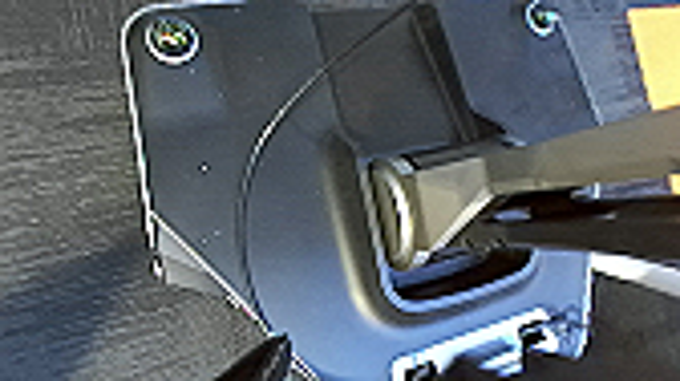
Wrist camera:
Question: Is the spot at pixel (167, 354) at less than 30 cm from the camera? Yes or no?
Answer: no

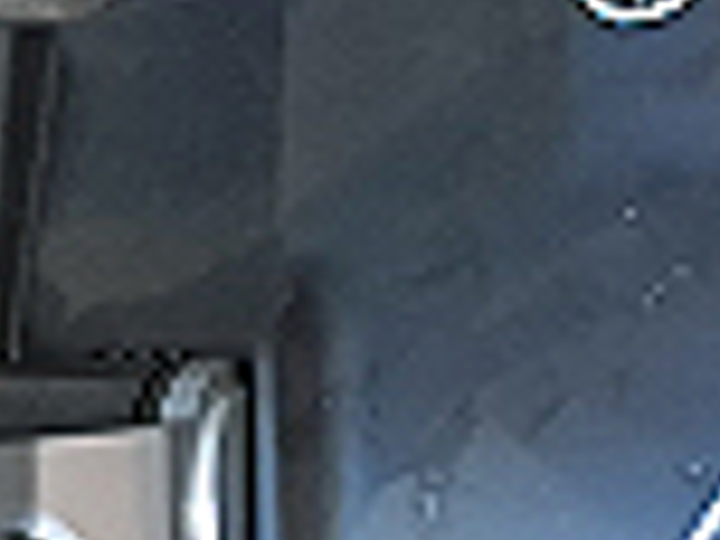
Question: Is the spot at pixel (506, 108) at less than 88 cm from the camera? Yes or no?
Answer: yes

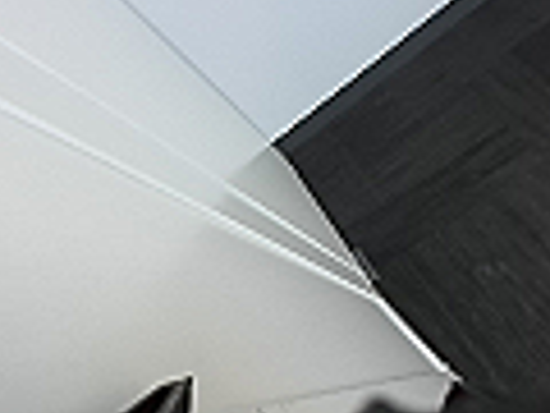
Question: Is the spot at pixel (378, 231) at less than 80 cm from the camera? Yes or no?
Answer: no

